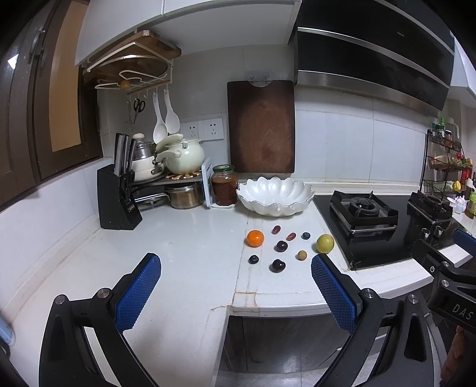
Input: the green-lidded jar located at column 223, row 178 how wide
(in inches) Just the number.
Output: 3.8
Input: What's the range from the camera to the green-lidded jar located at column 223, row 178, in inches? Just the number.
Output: 26.0
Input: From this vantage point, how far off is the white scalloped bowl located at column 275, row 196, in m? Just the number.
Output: 0.736
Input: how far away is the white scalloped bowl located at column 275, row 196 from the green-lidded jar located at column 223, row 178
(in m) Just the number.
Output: 0.228
